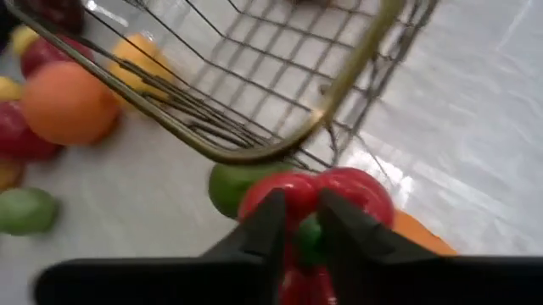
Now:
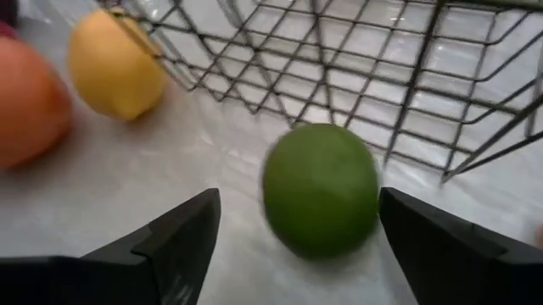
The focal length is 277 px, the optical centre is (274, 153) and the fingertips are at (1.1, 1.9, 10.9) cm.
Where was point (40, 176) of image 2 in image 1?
[106, 148]
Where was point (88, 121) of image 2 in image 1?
[128, 111]
